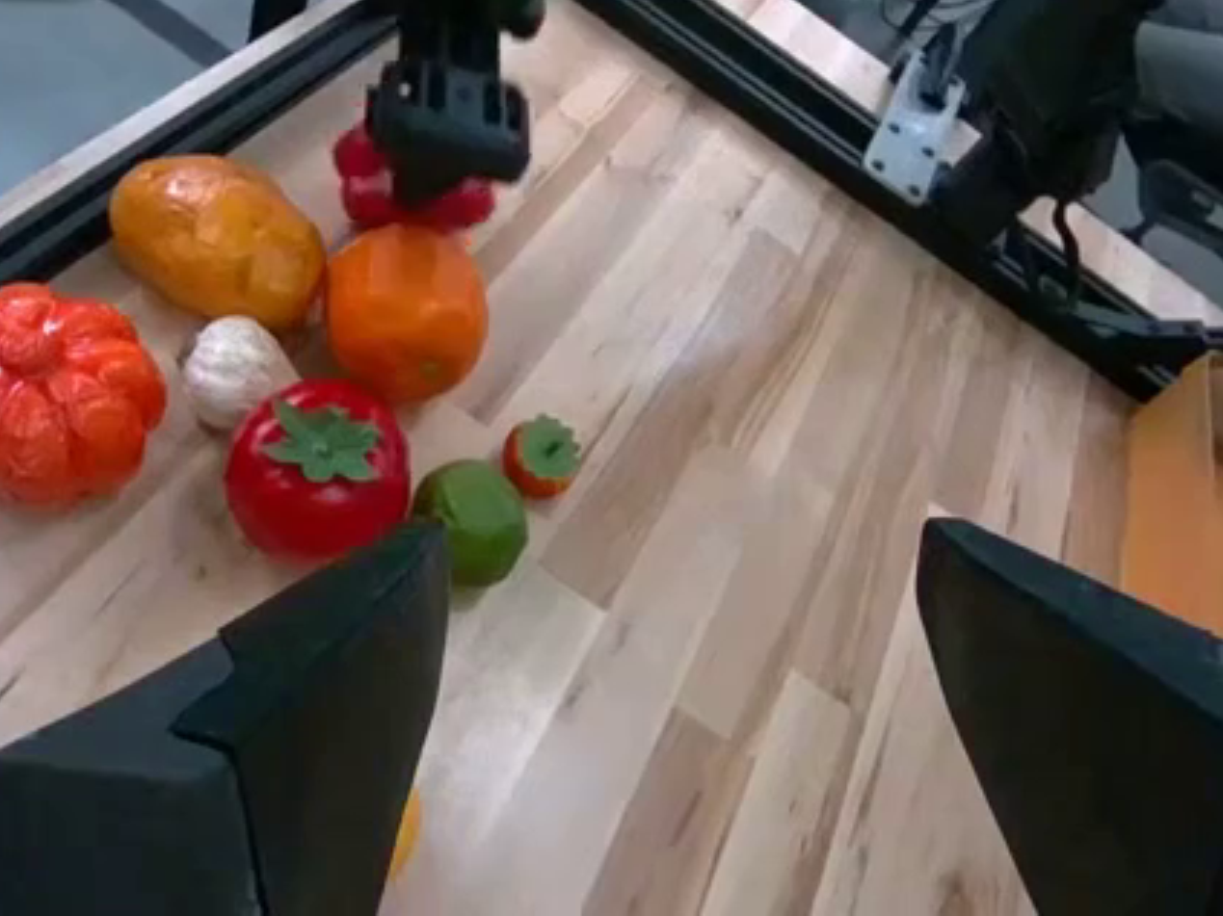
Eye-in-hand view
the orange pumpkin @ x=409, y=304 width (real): 6 centimetres.
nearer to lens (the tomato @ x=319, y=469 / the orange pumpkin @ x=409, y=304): The tomato.
